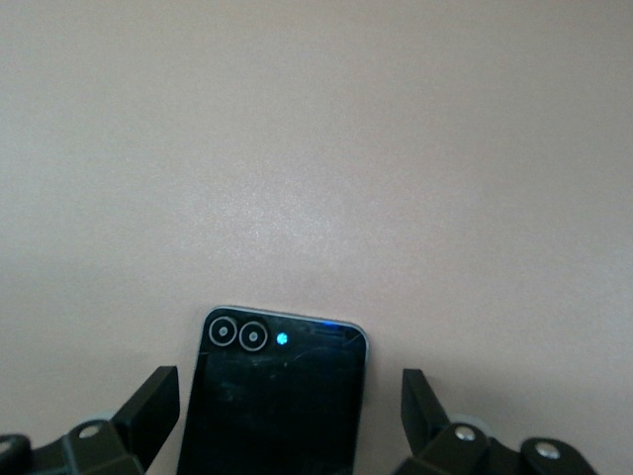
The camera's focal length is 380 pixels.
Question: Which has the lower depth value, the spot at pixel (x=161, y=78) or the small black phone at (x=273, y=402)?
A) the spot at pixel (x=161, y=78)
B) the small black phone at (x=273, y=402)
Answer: B

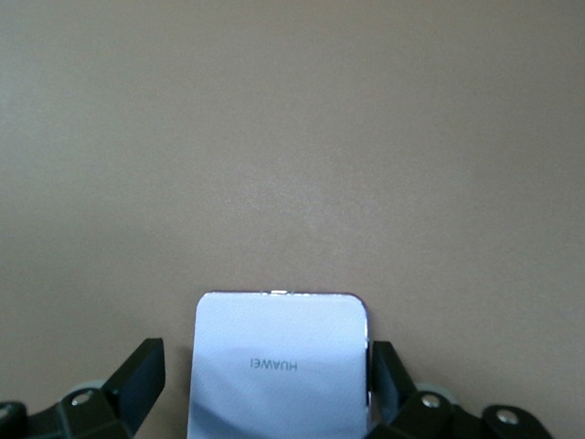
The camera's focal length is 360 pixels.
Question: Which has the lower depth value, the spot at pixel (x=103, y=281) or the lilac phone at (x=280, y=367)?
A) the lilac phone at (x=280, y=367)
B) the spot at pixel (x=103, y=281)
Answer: A

